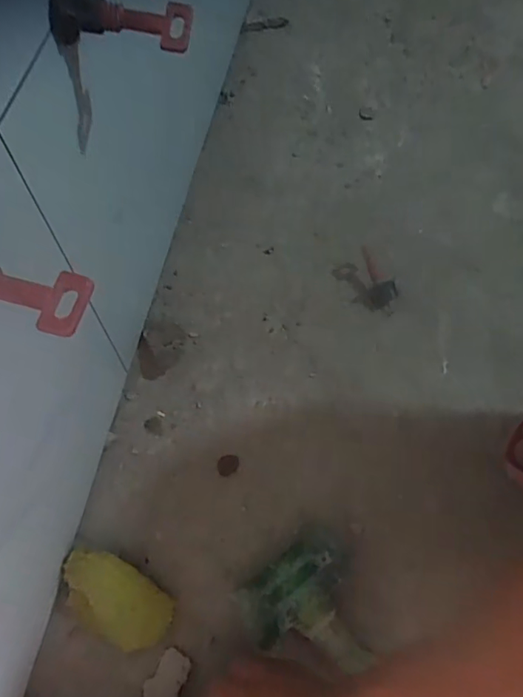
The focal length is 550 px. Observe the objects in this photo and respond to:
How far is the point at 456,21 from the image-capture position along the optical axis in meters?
0.76

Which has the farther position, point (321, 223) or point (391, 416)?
point (321, 223)

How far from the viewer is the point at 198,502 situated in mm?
483

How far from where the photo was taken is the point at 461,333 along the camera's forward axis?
56.1 cm

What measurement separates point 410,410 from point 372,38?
55.0 cm

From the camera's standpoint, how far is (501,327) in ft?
1.87

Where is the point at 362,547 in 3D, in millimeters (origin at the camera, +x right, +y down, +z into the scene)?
(85, 167, 465)

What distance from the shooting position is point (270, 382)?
53.4cm

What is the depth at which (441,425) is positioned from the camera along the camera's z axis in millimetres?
520

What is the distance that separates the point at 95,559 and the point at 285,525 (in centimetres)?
15.8

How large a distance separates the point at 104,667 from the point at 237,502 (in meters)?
0.16

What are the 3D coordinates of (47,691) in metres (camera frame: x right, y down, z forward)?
(-0.163, 0.261, 0.421)

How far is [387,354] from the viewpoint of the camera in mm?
548

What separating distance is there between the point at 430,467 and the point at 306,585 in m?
0.16

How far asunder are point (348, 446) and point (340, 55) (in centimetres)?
54.6

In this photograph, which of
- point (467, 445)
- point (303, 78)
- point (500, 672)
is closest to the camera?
point (500, 672)

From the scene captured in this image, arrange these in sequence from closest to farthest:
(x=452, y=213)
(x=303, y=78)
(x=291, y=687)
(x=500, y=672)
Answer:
(x=500, y=672)
(x=291, y=687)
(x=452, y=213)
(x=303, y=78)

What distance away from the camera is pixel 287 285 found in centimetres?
58.2

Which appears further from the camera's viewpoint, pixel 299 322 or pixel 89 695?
pixel 299 322

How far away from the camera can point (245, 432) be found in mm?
511

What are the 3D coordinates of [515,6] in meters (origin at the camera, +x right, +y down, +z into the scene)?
(0.357, -0.480, 0.757)

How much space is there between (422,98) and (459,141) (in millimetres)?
90

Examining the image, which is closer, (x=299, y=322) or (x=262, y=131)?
(x=299, y=322)
